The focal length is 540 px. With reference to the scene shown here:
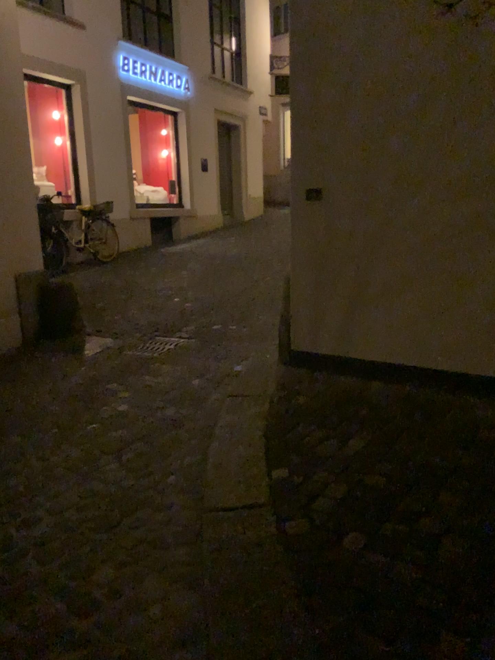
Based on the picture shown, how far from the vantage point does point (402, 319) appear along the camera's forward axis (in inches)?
130

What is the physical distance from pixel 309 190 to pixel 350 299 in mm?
744

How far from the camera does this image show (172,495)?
237cm

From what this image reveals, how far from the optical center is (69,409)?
11.1 feet

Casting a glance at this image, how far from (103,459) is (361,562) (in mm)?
1460

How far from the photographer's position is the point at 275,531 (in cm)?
197

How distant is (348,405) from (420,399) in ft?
1.33

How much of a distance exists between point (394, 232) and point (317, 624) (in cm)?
229

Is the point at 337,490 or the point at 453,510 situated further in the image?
the point at 337,490

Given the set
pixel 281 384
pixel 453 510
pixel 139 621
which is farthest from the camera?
pixel 281 384

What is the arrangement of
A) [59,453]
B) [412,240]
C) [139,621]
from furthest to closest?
[412,240]
[59,453]
[139,621]

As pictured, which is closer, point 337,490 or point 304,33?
point 337,490

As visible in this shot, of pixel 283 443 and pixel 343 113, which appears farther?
pixel 343 113

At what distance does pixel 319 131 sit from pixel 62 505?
8.39ft

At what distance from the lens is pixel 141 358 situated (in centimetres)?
433

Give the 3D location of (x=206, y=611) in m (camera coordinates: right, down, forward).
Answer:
(-0.12, 0.88, 1.65)

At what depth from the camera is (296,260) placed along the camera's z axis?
3621 millimetres

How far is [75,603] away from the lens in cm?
178

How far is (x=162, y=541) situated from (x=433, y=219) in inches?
88.1

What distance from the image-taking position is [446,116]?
2941 mm

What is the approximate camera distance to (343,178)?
3.36 meters

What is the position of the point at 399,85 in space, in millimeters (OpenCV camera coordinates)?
(869, -1348, 3066)

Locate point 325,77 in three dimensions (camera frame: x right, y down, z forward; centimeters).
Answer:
(48, -149, 328)
